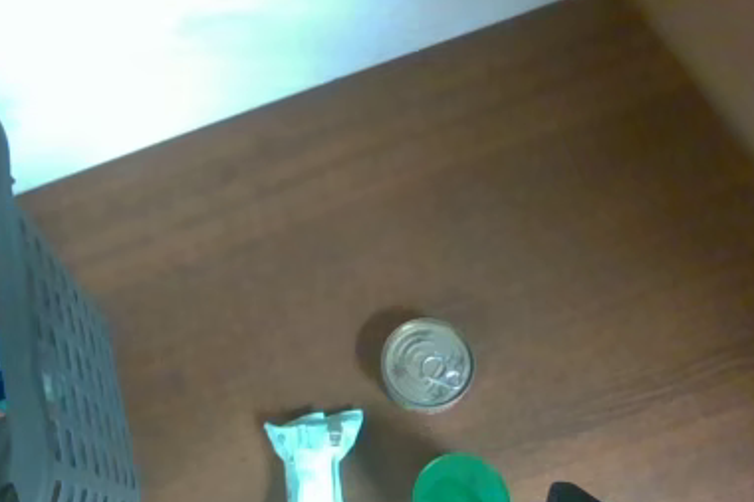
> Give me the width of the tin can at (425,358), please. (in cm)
7.4 cm.
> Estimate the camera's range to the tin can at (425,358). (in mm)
530 mm.
